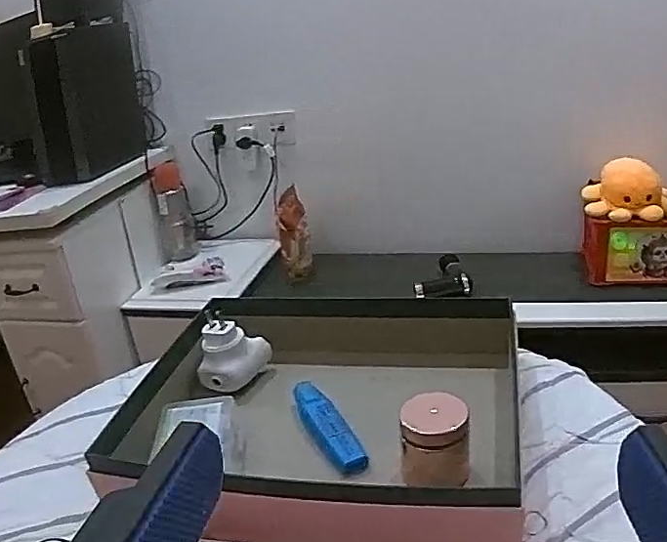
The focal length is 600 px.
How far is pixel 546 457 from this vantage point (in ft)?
1.255

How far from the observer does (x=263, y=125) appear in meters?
1.525

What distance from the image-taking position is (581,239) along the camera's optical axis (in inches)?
56.70

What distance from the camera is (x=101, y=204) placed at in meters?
1.331

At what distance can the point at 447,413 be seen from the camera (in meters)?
0.364

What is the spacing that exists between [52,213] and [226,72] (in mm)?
595

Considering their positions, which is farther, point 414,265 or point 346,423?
point 414,265

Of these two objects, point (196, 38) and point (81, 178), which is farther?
point (196, 38)

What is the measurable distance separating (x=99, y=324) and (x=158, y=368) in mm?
942

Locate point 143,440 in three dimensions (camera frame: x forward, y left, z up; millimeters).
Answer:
(424, 145, -125)

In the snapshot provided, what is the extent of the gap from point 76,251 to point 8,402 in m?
0.959

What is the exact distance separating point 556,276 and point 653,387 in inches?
13.69

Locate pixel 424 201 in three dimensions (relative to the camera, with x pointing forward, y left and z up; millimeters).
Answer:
(1506, -228, 175)

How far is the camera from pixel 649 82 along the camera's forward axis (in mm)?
1246

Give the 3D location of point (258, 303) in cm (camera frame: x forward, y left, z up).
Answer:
(55.3, 7.0, -2.9)

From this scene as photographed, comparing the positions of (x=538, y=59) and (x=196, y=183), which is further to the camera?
(x=196, y=183)

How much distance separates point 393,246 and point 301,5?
664mm

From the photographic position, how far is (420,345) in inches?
20.68

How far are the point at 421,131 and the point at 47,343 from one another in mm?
1033

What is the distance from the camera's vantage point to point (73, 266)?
4.042 ft

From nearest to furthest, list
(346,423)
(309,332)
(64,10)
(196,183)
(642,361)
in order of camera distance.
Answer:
(346,423) < (309,332) < (642,361) < (64,10) < (196,183)

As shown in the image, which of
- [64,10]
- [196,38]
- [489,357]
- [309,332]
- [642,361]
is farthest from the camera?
[196,38]

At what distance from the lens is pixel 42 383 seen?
1.367 meters
